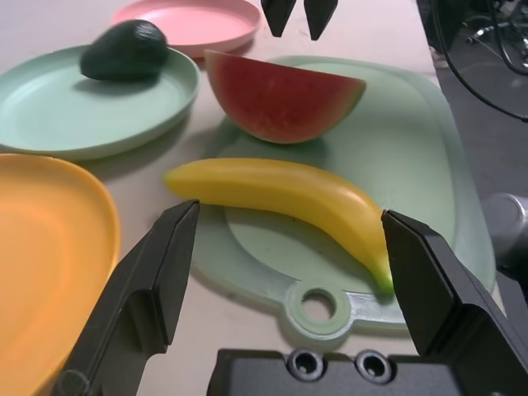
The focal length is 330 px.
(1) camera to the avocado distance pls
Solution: 32.4 cm
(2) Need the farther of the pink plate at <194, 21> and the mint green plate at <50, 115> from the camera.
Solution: The pink plate
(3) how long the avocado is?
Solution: 8.5 cm
